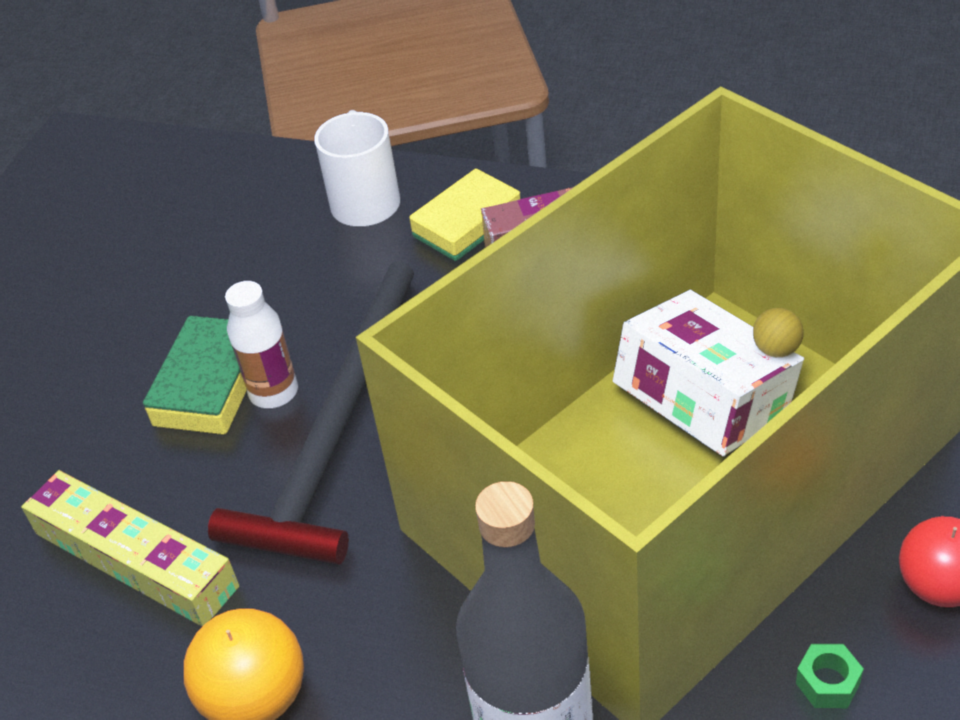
the sponge at (460, 214) farther than the ball at (778, 332) by (feet)	0.8
the bottle at (259, 347) distance to camera (feet)	3.7
distance between the surface at (409, 445) and the sponge at (460, 214) (feet)	1.3
closer to camera (the mug at (361, 175) vs the surface at (712, 338))	surface at (712, 338)
the bottle at (259, 347) ↔ the ball at (778, 332) distance (feet)	1.4
the surface at (725, 301) camera range (feet)	4.0
the surface at (69, 513) depth estimate (feet)	3.5
